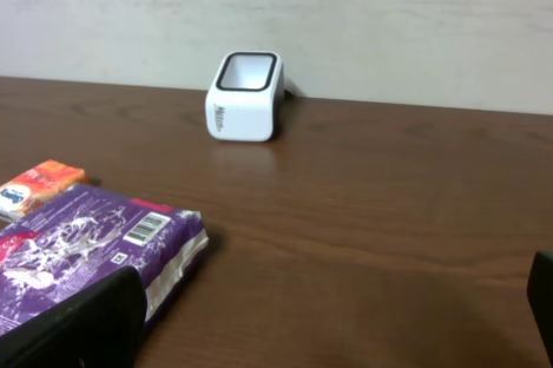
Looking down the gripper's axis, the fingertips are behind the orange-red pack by 9.6 inches.
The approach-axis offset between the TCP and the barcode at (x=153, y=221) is 6.4 inches.
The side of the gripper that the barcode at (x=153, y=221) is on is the left.
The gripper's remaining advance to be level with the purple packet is 5.8 inches.
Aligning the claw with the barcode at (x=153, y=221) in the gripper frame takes 5.1 inches to the left and 3.6 inches down.
